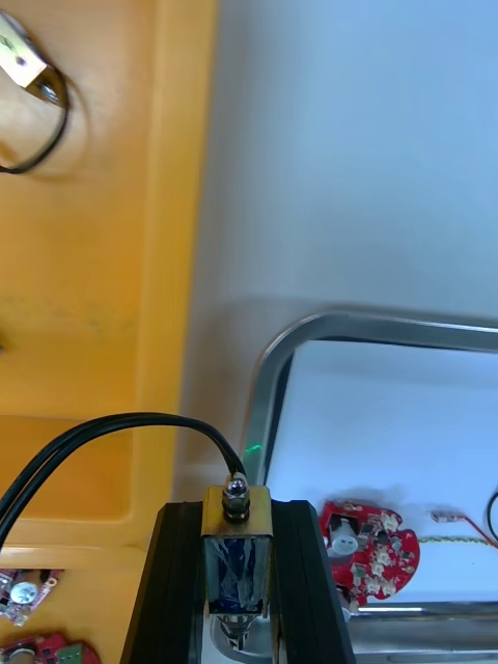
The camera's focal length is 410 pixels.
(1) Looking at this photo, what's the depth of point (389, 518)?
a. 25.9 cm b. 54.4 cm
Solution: a
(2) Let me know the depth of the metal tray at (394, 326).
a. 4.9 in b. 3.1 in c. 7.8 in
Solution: c
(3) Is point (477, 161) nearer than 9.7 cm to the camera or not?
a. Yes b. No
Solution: b
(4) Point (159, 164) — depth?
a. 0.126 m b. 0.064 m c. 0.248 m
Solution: a
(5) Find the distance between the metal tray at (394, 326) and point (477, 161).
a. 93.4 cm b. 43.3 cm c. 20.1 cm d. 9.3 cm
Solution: d
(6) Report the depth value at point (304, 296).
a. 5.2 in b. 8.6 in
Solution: b
